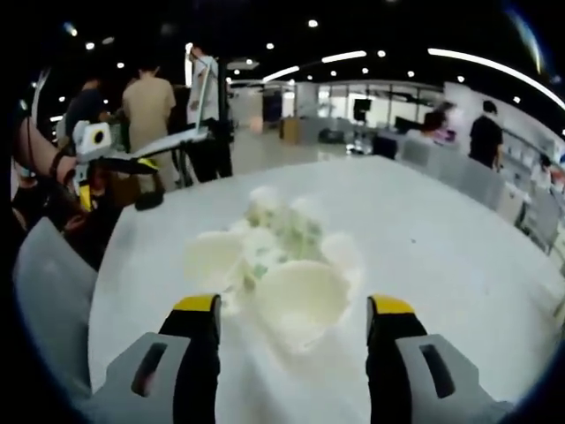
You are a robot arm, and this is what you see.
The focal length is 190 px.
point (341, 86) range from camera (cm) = 429.9
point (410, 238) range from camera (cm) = 32.0
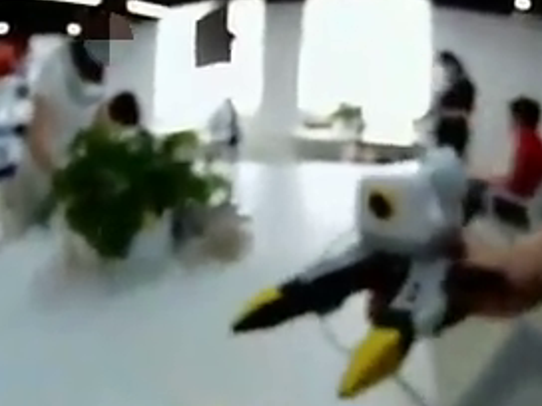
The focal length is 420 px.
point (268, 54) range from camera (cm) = 545.2
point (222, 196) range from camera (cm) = 91.5
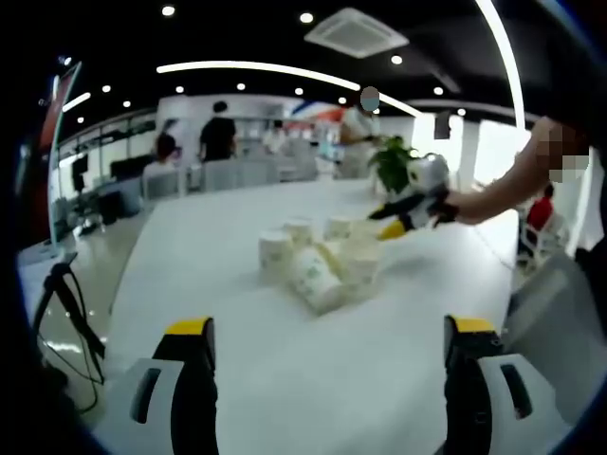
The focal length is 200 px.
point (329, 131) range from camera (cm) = 494.2
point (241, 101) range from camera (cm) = 378.4
